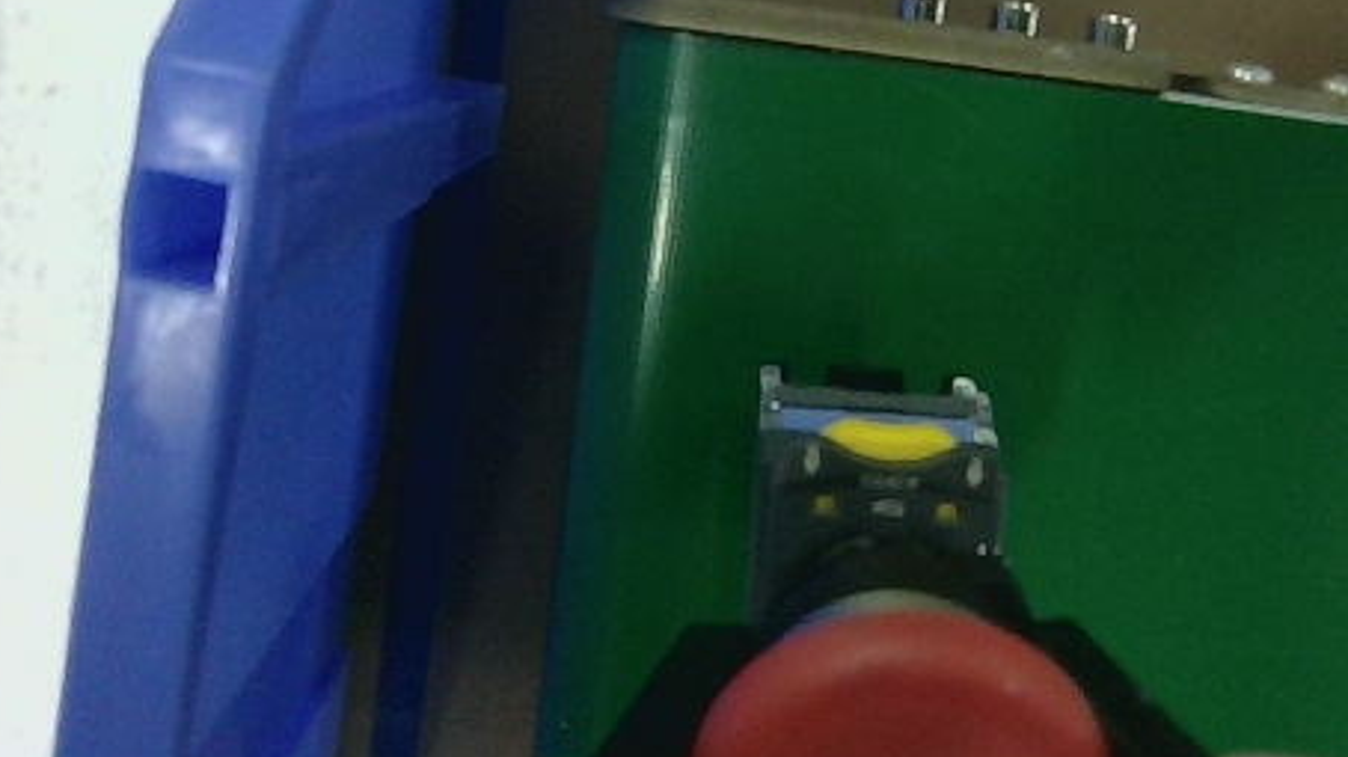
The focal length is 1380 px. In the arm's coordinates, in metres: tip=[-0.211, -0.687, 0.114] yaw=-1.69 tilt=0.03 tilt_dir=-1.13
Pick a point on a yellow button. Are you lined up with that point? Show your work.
Yellow button: pixel (895, 443)
Going straight down, the gripper lands at: (874, 697)
Offset right in the picture ≈ 0.004 m
Offset up in the picture ≈ 0.027 m
Picture right, in the arm's axes = (cos(yaw), sin(yaw)) = (cos(-1.69), sin(-1.69)) = (-0.119, -0.993)
Picture up, in the arm's axes = (-sin(yaw), cos(yaw)) = (0.993, -0.119)
Move = offset right × picture right + offset up × picture up = 0.004 × (-0.119, -0.993) + 0.027 × (0.993, -0.119) = (0.026, -0.007) m
New position = tip + move = (-0.211, -0.687) + (0.026, -0.007) = (-0.185, -0.694) m
Distance to move = √(0.026² + (-0.007)²) = 0.027 m
Lined up (within 0.02 m)? 0.027 ≥ 0.02, so no
